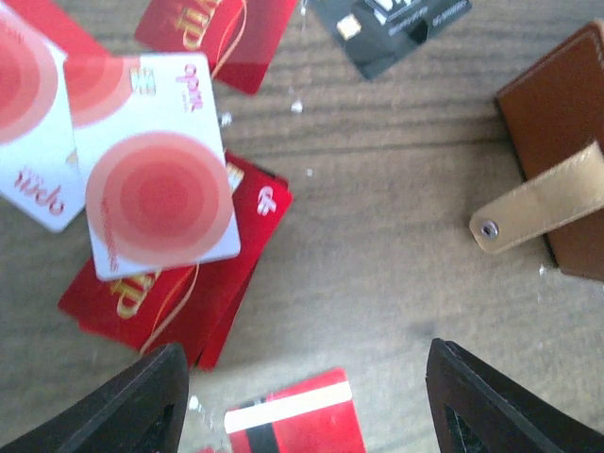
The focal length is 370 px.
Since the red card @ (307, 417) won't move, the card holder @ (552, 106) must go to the left in the image to meet it.
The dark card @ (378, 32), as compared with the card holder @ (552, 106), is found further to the left in the image.
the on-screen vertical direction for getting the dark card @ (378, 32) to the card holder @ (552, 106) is down
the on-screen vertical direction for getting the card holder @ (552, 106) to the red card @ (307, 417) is down
